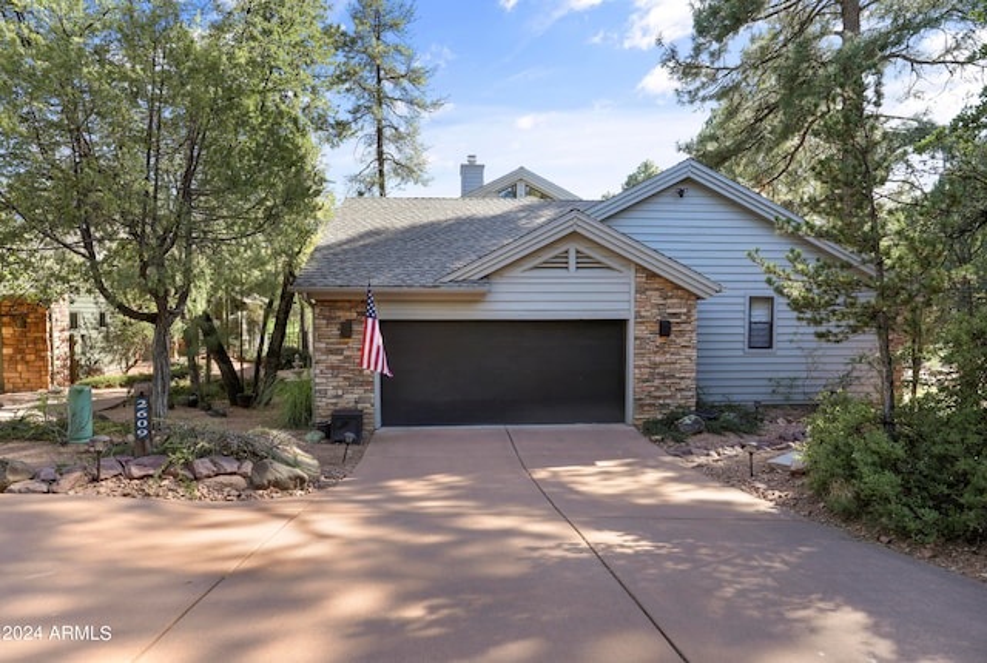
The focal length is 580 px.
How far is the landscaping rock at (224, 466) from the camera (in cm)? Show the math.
Edges: (211, 462), (240, 462)
Actual size ~ 32.4 cm
Apparent size = 240 - 211 = 29 px
Depth = focal length * actual size / apparent size = 580 * 32.4 / 29 = 648.0 cm
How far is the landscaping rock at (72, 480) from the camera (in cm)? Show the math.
Edges: (50, 491), (87, 472)
Actual size ~ 42.7 cm
Apparent size = sqrt((87 - 50)**2 + (491 - 472)**2) = 42 px
Depth = focal length * actual size / apparent size = 580 * 42.7 / 42 = 589.7 cm
